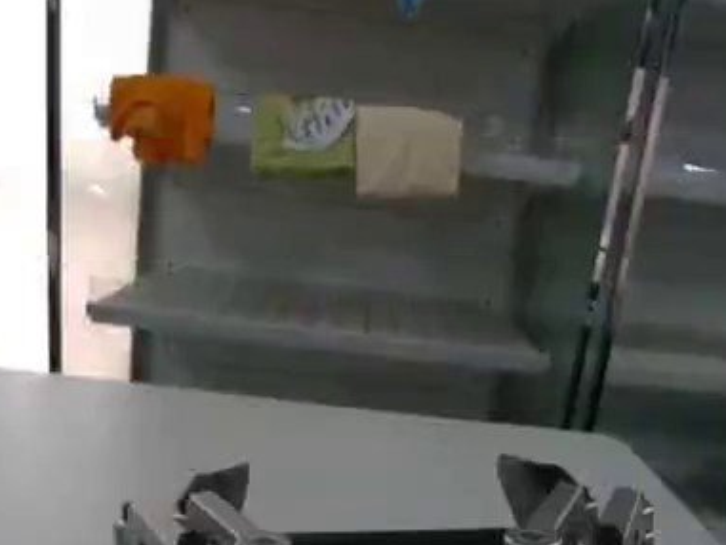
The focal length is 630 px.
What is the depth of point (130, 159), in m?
1.69
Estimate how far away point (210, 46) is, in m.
1.46
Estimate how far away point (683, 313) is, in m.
1.58
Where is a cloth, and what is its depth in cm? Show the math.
Pixel: (408, 138)
Opposite edges: (357, 152), (460, 152)
Apparent size = 460 - 357 = 103 px
Actual size ~ 18.6 cm
Depth = focal length * actual size / apparent size = 630 * 18.6 / 103 = 113.8 cm
